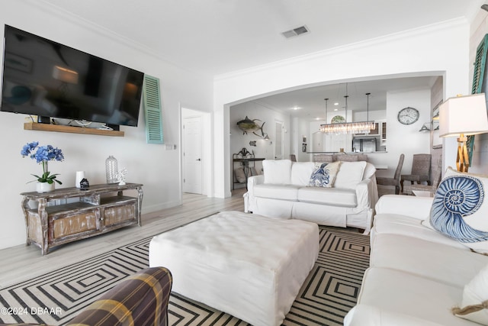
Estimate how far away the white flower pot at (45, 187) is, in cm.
254.9
